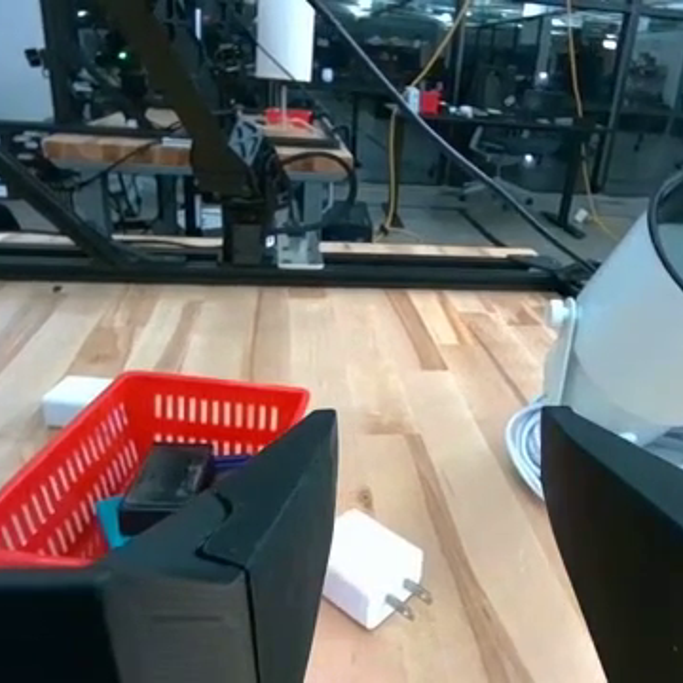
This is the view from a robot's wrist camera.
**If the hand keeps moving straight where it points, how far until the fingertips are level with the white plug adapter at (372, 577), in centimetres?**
12.6 centimetres

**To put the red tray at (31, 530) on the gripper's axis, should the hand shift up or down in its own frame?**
down

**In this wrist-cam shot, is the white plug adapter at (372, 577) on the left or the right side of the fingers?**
left

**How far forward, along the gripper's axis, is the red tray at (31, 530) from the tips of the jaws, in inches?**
5.2 inches

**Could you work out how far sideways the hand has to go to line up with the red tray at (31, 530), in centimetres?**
left: 17.5 centimetres

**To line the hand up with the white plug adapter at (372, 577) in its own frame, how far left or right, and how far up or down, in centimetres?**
left: 2.0 centimetres, down: 14.4 centimetres

